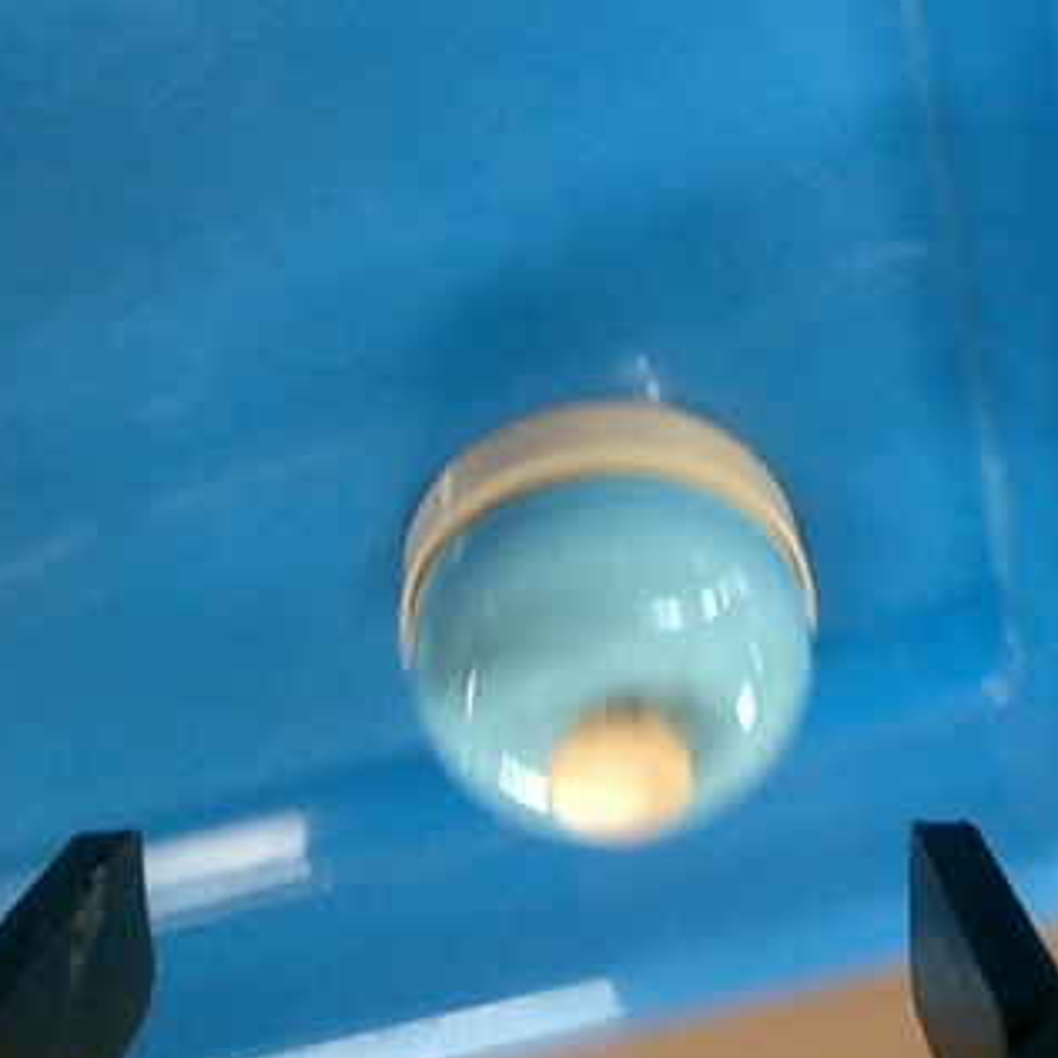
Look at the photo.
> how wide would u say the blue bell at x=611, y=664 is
about 0.062 metres
